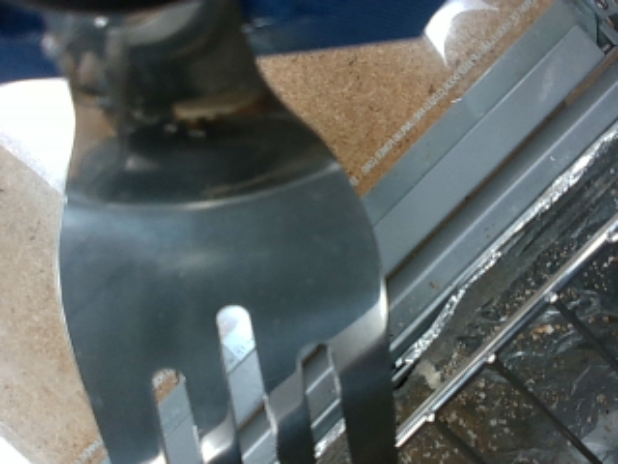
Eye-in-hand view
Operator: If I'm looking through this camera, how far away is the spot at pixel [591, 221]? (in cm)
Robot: It's about 18.8 cm away.
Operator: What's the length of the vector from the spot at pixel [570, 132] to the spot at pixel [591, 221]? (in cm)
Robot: Best guess: 3.2 cm.
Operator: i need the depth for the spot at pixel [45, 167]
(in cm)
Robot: Its depth is about 23.5 cm.
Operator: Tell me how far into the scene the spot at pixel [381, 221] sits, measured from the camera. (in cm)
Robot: It's roughly 18.3 cm from the lens.
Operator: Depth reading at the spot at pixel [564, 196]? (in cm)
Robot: Close to 17.2 cm.
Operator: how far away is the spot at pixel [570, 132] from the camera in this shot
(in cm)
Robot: Approximately 17.3 cm.
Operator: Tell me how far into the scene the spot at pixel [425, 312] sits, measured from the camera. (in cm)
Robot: The depth is 17.4 cm.
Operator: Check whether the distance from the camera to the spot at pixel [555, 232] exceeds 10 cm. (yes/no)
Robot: yes
